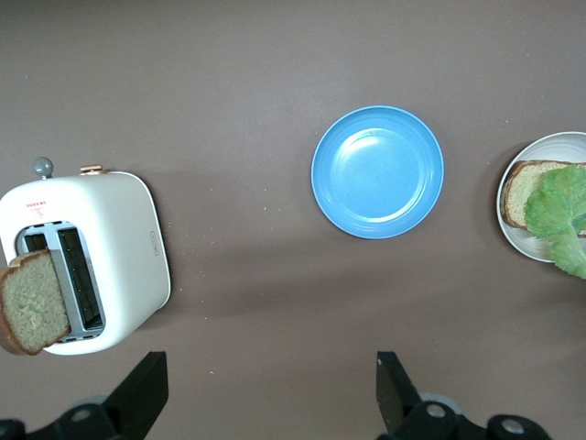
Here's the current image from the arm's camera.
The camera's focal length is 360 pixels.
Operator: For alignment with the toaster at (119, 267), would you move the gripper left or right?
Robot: Left.
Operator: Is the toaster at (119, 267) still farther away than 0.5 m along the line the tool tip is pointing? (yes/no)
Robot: No.
